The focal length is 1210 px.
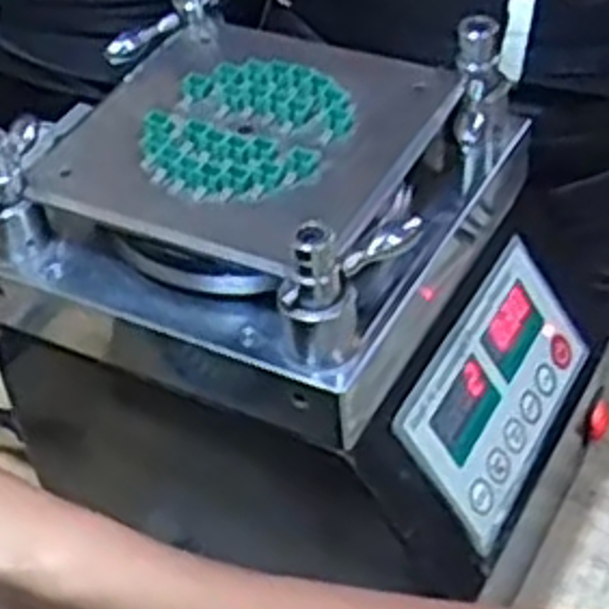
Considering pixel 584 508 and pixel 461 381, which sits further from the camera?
pixel 584 508

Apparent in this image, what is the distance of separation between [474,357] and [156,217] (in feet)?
0.603

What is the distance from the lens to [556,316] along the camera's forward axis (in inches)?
26.78

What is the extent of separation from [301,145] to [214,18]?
0.466 ft

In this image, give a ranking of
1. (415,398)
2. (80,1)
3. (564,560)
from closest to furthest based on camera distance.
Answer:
(415,398) → (564,560) → (80,1)

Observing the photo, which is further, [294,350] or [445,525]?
[445,525]

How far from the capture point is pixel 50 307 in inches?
23.57

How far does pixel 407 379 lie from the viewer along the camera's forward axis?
591mm

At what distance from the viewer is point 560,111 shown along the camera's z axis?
706 millimetres

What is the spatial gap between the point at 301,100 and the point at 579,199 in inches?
9.04

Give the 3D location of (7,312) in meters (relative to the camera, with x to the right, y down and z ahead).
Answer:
(-0.153, 0.004, 0.620)

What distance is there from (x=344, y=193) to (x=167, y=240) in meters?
0.085

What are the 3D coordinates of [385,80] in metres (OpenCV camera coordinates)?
(0.042, -0.116, 0.630)

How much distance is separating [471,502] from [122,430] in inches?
12.07

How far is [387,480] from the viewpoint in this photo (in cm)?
56.7

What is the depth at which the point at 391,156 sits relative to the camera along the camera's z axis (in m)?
0.591

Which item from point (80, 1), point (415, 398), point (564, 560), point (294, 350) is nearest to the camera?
point (294, 350)

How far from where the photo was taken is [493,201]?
64.8 cm

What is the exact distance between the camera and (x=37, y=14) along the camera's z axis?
85.8 centimetres

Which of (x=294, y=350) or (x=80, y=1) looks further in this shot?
(x=80, y=1)

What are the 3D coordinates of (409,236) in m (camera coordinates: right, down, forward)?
(0.046, -0.030, 0.541)

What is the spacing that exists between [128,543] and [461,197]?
0.337 metres

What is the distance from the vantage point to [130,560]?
362 mm
